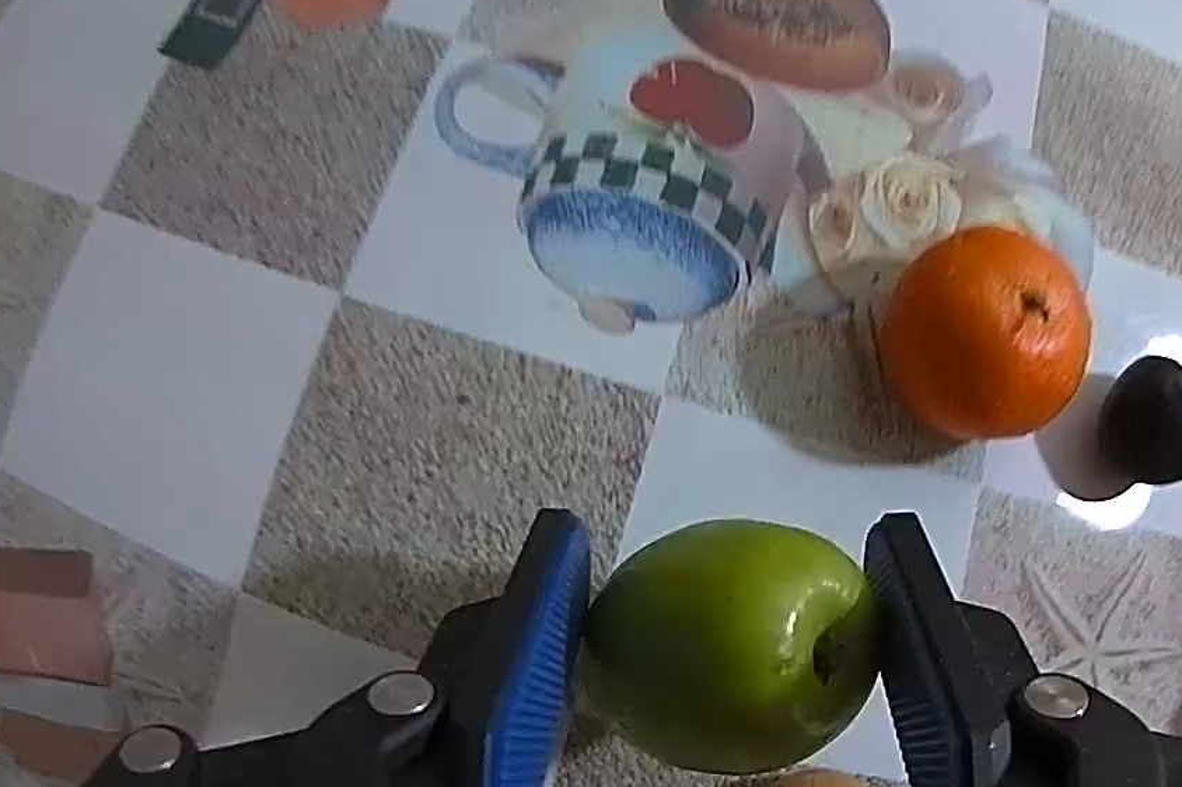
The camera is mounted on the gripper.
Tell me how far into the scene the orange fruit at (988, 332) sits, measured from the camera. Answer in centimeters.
14.0 centimeters
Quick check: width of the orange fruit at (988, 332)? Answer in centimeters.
3.9 centimeters
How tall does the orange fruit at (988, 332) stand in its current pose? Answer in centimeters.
3.1 centimeters
